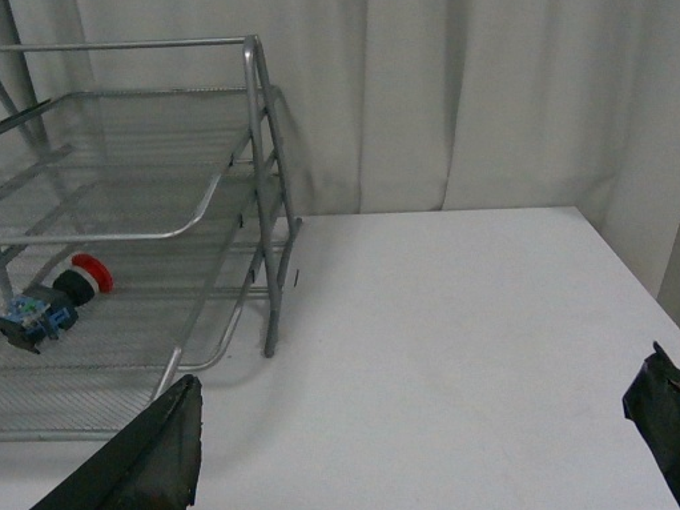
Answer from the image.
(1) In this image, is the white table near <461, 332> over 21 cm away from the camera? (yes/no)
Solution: yes
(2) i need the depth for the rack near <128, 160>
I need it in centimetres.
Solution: Depth: 69.4 cm.
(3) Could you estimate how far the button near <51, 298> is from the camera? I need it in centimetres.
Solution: The button near <51, 298> sits about 39.3 cm away.
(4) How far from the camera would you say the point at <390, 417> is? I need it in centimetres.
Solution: Maybe 43.5 cm.
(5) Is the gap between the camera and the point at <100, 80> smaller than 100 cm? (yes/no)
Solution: yes
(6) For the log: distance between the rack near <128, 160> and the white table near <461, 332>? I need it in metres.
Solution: That's roughly 0.474 m.
